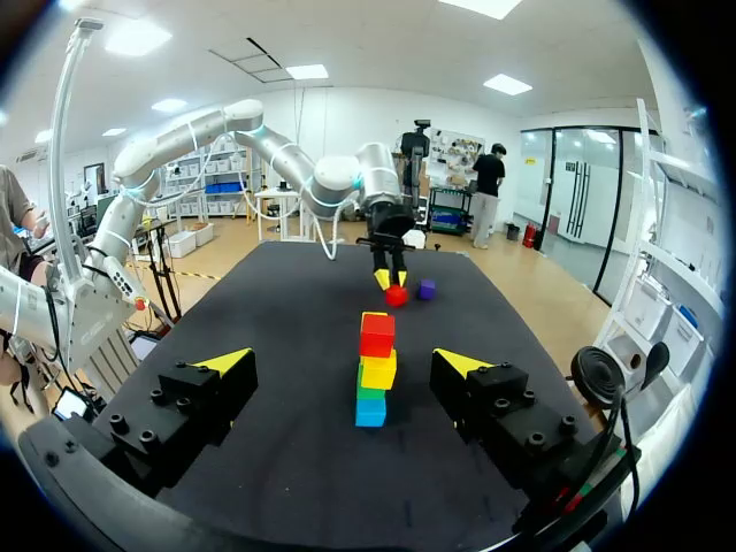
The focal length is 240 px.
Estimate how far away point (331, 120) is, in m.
3.886
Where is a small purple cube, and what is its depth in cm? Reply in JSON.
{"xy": [428, 288], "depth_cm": 48.3}
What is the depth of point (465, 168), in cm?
408.4
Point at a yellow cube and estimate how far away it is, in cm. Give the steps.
Position in the image: (380, 370)
Endpoints: (362, 369), (396, 369)
Apparent span = 396 − 362 = 34 px
Physical span ≈ 3.1 cm
Distance = focal length × physical span / apparent span = 240 × 3.1 / 34 = 21.9 cm
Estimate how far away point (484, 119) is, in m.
3.615
